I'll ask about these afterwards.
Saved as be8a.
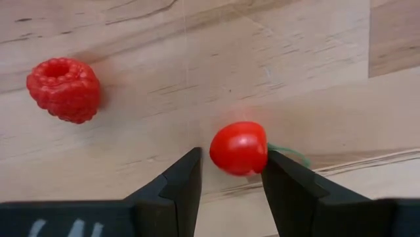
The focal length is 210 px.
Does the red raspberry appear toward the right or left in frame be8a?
Left

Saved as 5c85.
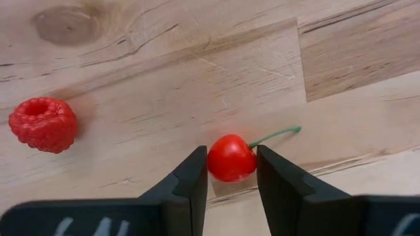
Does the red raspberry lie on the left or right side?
Left

